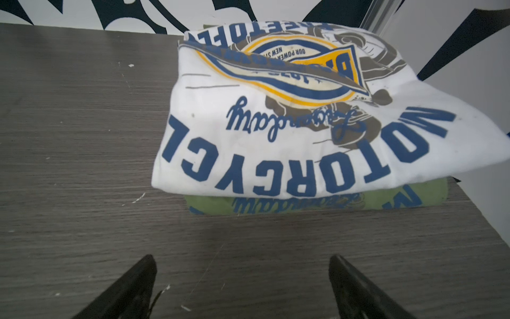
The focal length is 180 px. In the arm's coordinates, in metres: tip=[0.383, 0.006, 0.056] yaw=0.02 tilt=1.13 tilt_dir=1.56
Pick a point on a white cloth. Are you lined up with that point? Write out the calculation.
White cloth: at (261, 136)
Where the gripper would land if lowered vertically: (241, 275)
Offset right in the image: about 0.011 m
Offset up in the image: about 0.071 m
Image right, in the arm's axes = (cos(yaw), sin(yaw)) = (cos(0.02), sin(0.02)) = (1.000, 0.020)
Image up, in the arm's axes = (-sin(yaw), cos(yaw)) = (-0.020, 1.000)
Move = offset right * image right + offset up * image up = 0.011 * (1.000, 0.020) + 0.071 * (-0.020, 1.000) = (0.010, 0.071) m
Goal = tip + move = (0.383, 0.006) + (0.010, 0.071) = (0.393, 0.077) m
Length of the move = sqrt(0.010^2 + 0.071^2) = 0.072 m
Lined up (within 0.02 m)? 0.072 >= 0.02, so no
